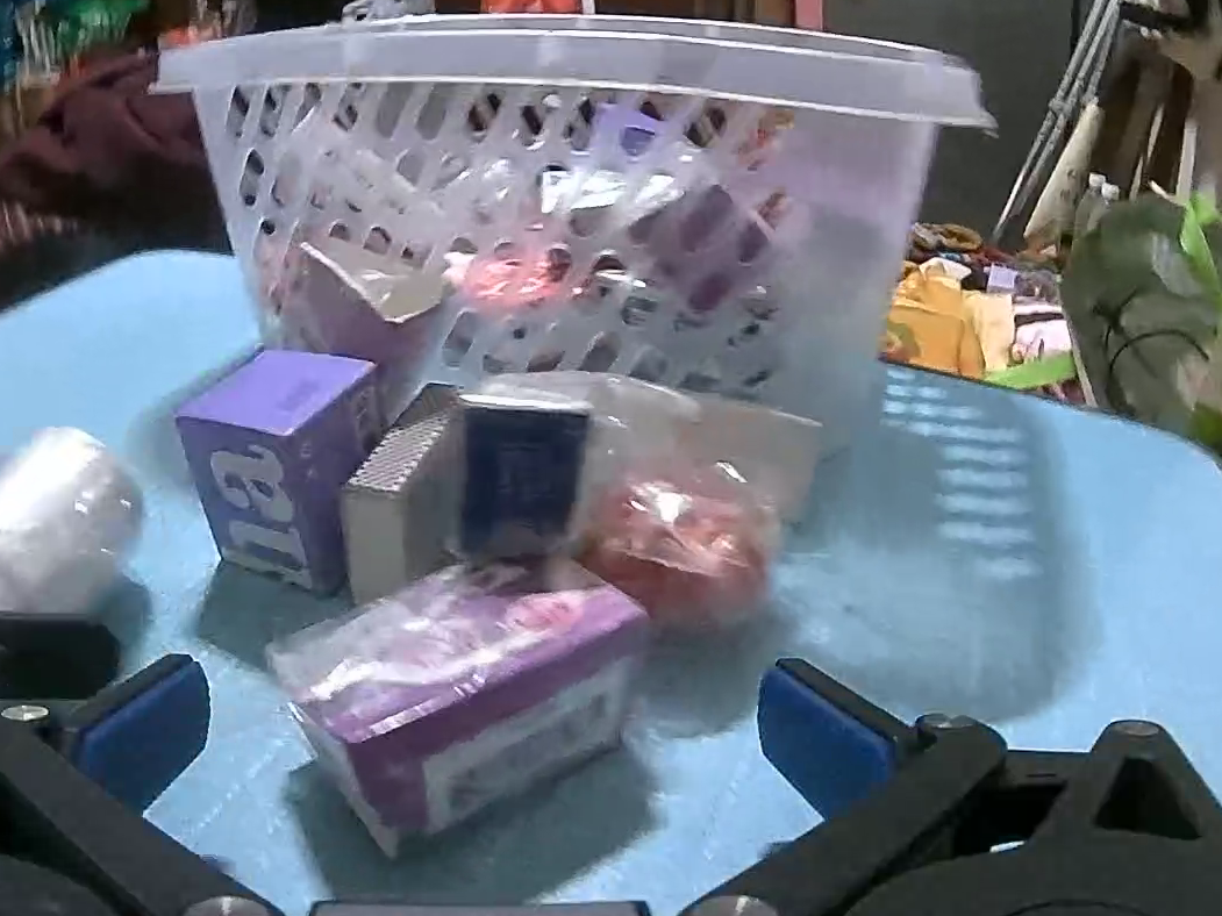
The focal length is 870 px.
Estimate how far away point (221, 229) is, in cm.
97.1
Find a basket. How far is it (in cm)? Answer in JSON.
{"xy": [686, 205], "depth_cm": 21.8}
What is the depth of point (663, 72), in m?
0.190
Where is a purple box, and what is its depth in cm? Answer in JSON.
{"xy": [273, 445], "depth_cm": 19.6}
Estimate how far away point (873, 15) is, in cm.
209.4
